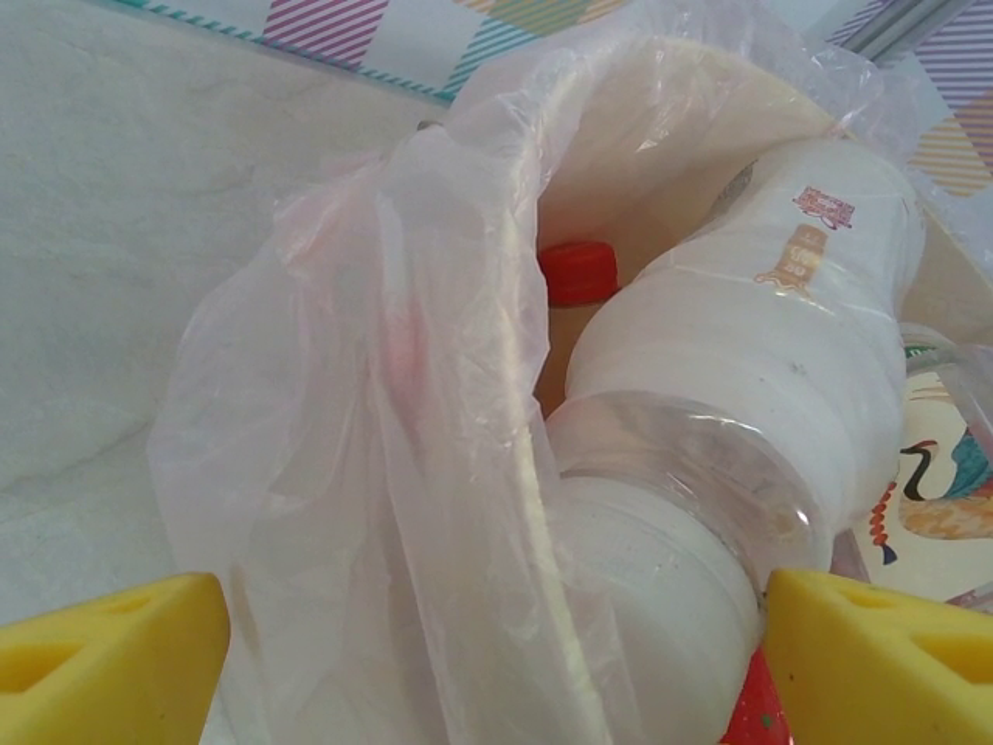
**Question:** what's the in-plane offset to the smooth white-sleeved bottle @ (x=725, y=427) from the tool tip's line
(Unit: centimeters) Use a full sentence.
**Answer:** In the wrist camera view, aligning the jaws with the smooth white-sleeved bottle @ (x=725, y=427) takes a move of 3.8 cm to the right and 2.1 cm up.

**Question:** How much further along its pointing direction must the tool tip go to reach the level of the smooth white-sleeved bottle @ (x=725, y=427)? (Unit: centimeters) Use a full sentence.
**Answer:** Moving straight along its axis, the tool tip reaches the level of the smooth white-sleeved bottle @ (x=725, y=427) after 1.7 cm.

